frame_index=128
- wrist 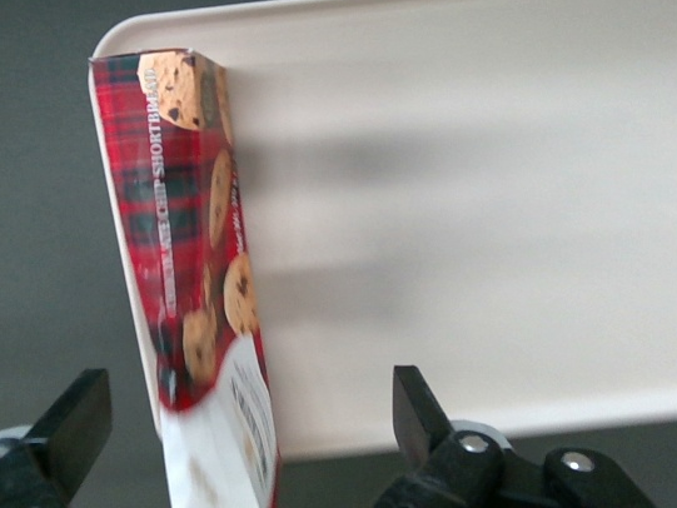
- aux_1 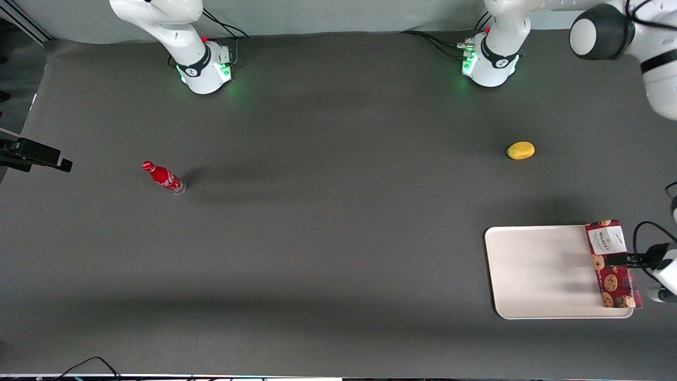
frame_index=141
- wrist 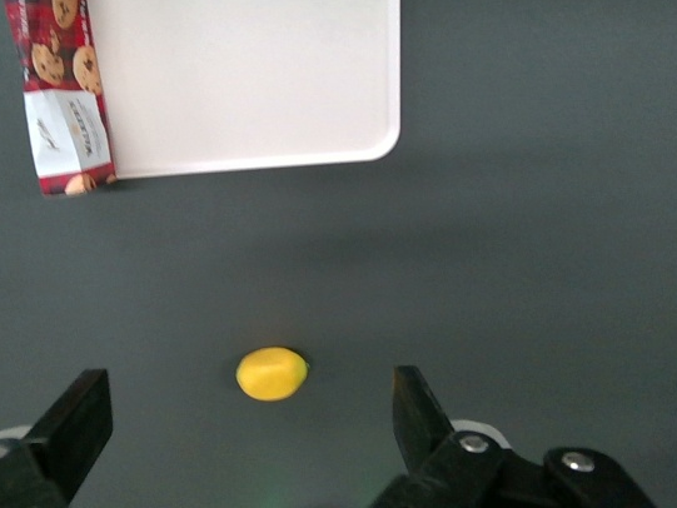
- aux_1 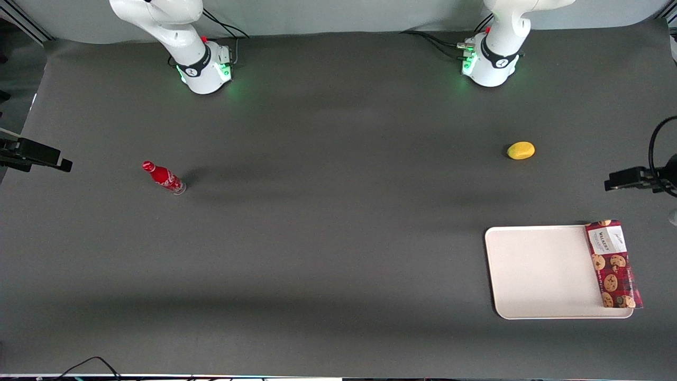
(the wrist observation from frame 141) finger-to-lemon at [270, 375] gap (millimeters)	428
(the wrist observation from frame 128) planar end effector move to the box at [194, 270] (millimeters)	left: 24, up: 23
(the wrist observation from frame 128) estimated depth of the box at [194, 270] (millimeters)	200
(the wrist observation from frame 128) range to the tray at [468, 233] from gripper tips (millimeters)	179
